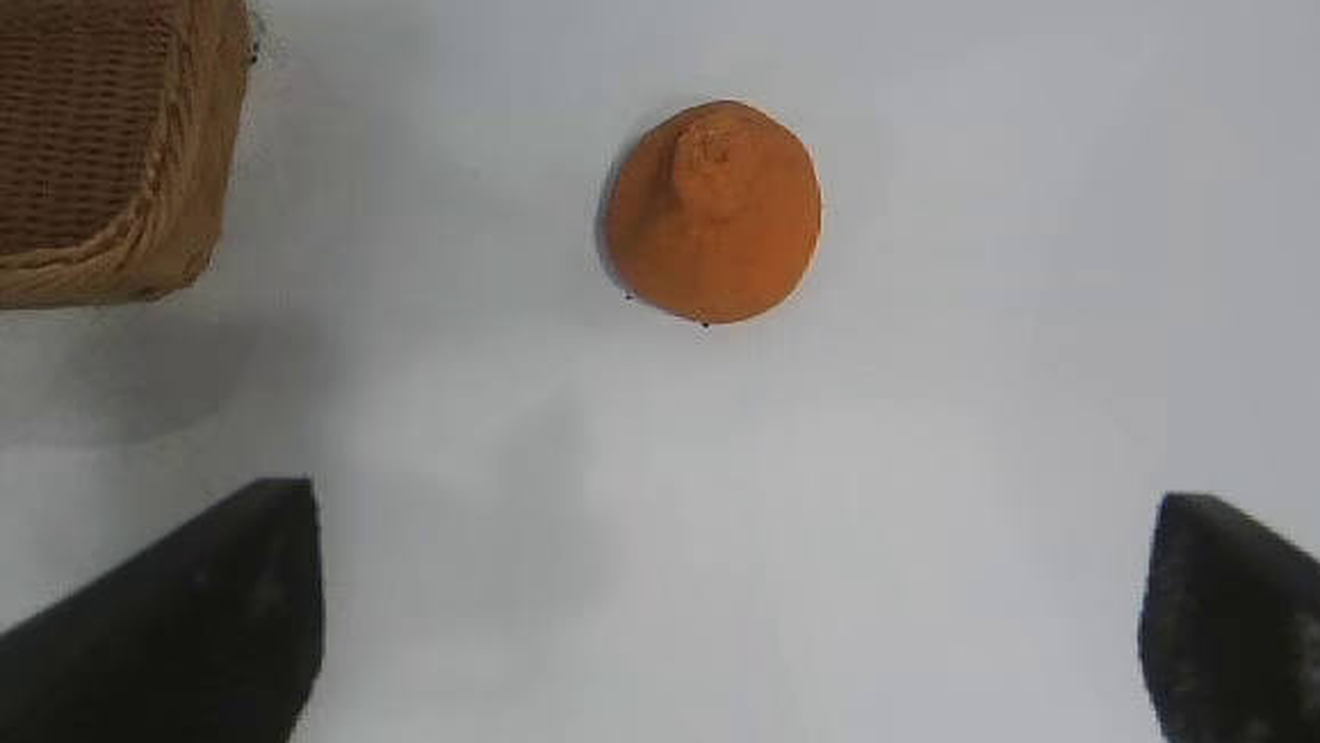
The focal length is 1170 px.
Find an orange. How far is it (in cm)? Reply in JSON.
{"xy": [714, 210], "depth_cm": 37.1}
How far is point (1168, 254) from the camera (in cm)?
40.2
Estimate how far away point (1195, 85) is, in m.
0.416
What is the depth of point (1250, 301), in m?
0.396
